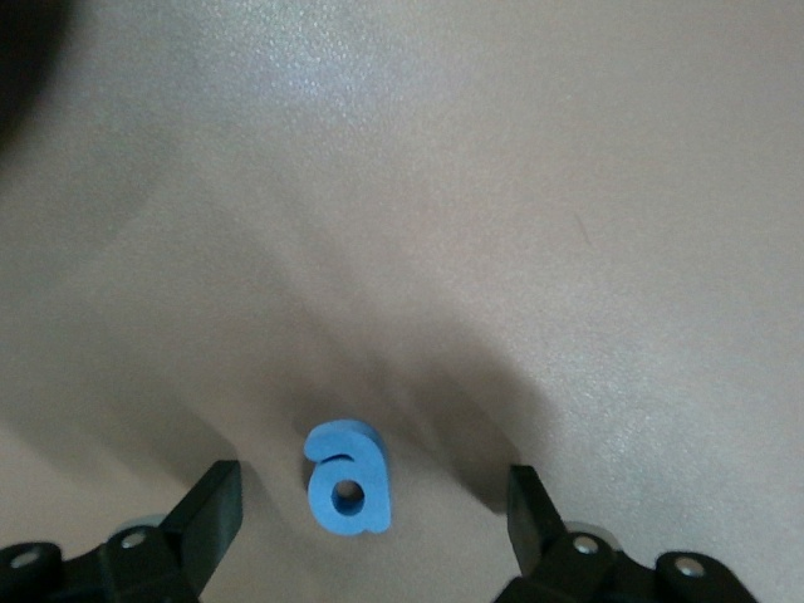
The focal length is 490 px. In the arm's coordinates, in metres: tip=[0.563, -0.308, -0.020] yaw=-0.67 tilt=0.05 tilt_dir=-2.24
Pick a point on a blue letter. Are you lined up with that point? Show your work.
Blue letter: pixel (344, 449)
Where the gripper would land: (375, 490)
Offset right in the image ≈ -0.006 m
Offset up in the image ≈ 0.026 m
Image right, in the arm's axes = (cos(yaw), sin(yaw)) = (cos(-0.67), sin(-0.67)) = (0.784, -0.621)
Image up, in the arm's axes = (-sin(yaw), cos(yaw)) = (0.621, 0.784)
Move = offset right × image right + offset up × image up = -0.006 × (0.784, -0.621) + 0.026 × (0.621, 0.784) = (0.011, 0.024) m
Target = tip + move = (0.563, -0.308) + (0.011, 0.024) = (0.574, -0.284) m
Length of the move = √(0.011² + 0.024²) = 0.026 m
Lined up (within 0.02 m)? 0.026 ≥ 0.02, so no
